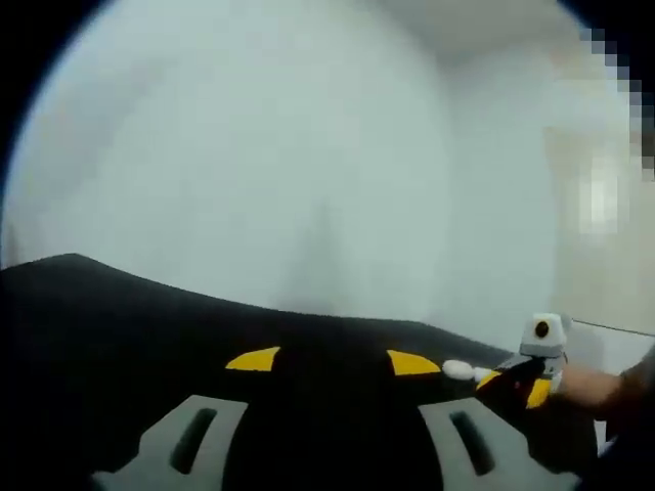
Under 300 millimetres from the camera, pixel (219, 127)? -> no
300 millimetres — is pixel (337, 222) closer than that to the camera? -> no
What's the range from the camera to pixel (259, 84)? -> 417 millimetres
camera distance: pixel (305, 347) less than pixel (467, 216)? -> yes
